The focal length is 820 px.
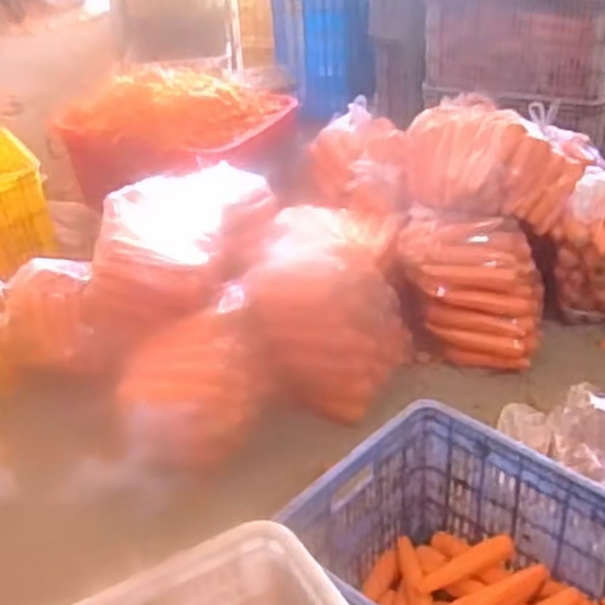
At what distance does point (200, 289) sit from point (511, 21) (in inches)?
50.33

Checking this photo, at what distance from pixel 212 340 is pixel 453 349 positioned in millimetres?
520

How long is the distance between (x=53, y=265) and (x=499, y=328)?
3.202ft

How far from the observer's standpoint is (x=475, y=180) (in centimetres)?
170.6

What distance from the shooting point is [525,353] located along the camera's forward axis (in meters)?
1.733

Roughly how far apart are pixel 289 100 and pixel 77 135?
2.052 feet

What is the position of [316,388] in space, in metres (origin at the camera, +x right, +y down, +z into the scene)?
(0.028, 0.174, 1.651)

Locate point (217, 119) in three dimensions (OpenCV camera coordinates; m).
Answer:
(-0.234, -0.507, 2.335)

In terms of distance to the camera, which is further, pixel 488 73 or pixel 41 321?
pixel 488 73

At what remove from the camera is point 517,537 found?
48.58 inches

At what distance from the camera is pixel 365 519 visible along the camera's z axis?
4.088 feet

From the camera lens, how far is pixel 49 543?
1.521 m

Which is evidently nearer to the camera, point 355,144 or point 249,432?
point 249,432

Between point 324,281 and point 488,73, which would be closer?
point 324,281

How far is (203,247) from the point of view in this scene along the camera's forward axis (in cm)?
171.2

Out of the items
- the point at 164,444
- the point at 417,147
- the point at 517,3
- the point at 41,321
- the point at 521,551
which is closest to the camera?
the point at 521,551

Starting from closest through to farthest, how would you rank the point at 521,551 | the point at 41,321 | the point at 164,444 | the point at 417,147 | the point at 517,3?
the point at 521,551, the point at 164,444, the point at 41,321, the point at 417,147, the point at 517,3

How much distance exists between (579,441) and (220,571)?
699 millimetres

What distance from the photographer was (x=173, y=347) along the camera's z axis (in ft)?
5.353

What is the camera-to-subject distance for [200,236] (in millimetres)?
1730

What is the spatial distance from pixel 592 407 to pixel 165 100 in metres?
1.461

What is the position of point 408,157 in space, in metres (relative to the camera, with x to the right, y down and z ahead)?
(0.255, -0.346, 1.995)

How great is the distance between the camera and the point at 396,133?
6.678 ft
